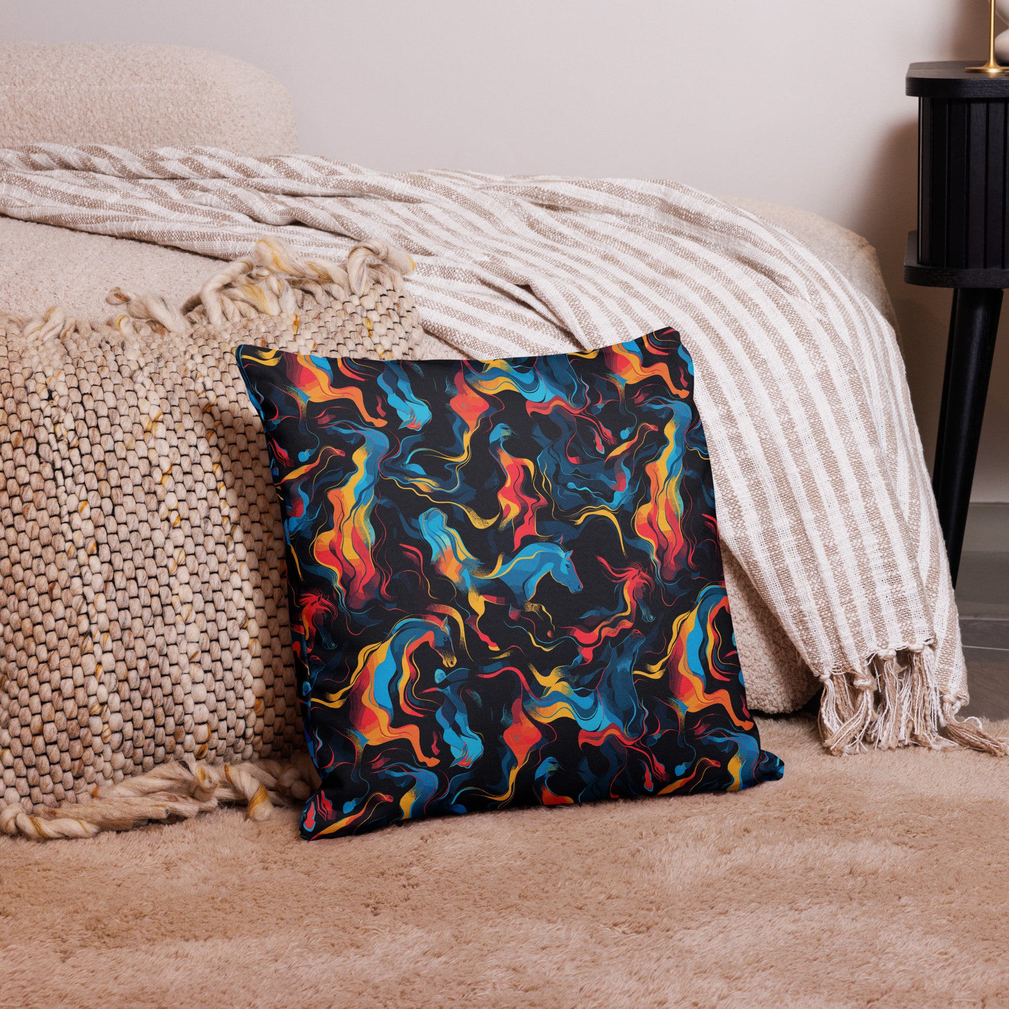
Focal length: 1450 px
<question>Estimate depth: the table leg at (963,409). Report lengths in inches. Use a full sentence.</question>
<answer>The table leg at (963,409) lies at roughly 75.8 in from the camera.</answer>
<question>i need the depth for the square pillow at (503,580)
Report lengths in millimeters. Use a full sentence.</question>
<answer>The square pillow at (503,580) is at a depth of 1332 mm.</answer>
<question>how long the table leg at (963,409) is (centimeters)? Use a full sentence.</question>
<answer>Measured end to end, the table leg at (963,409) is approximately 39.1 cm.</answer>
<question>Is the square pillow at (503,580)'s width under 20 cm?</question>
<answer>no</answer>
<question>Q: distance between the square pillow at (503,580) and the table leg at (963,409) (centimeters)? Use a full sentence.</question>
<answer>The square pillow at (503,580) and the table leg at (963,409) sit about 87.4 cm from each other.</answer>
